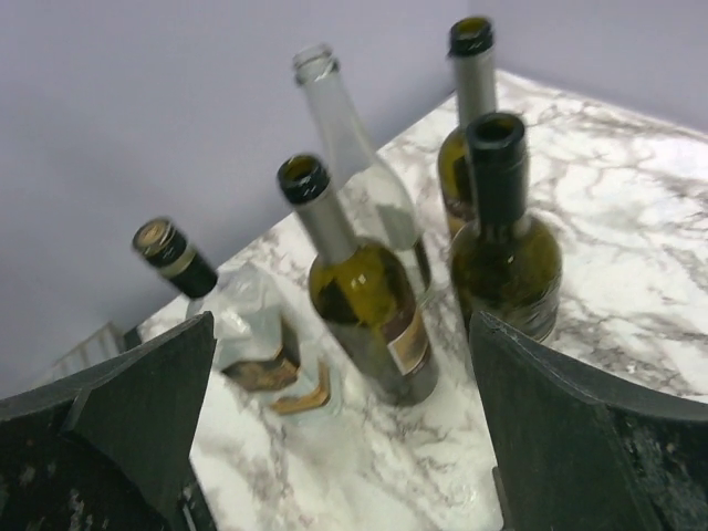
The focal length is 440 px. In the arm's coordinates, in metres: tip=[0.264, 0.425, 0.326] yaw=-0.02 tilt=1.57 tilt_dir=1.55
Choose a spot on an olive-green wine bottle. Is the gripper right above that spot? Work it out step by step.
Olive-green wine bottle: at (470, 52)
Spot straight below the gripper: (446, 508)
Error right in the picture ≈ 0.077 m
Error up in the picture ≈ 0.197 m
Picture right, in the arm's axes = (cos(yaw), sin(yaw)) = (cos(-0.02), sin(-0.02)) = (1.000, -0.020)
Picture up, in the arm's axes = (-sin(yaw), cos(yaw)) = (0.020, 1.000)
Move = error right × picture right + error up × picture up = 0.077 × (1.000, -0.020) + 0.197 × (0.020, 1.000) = (0.081, 0.195) m
Target = tip + move = (0.264, 0.425) + (0.081, 0.195) = (0.345, 0.620) m
Distance to move = √(0.081² + 0.195²) = 0.211 m
Lined up (within 0.02 m)? 0.211 ≥ 0.02, so no
